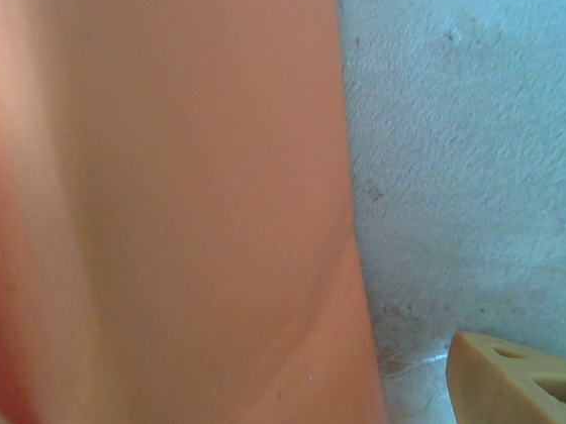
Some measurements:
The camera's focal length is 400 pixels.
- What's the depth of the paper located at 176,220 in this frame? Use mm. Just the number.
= 93
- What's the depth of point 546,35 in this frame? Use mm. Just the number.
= 70
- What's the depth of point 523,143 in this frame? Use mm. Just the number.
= 76
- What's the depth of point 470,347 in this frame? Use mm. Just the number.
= 83
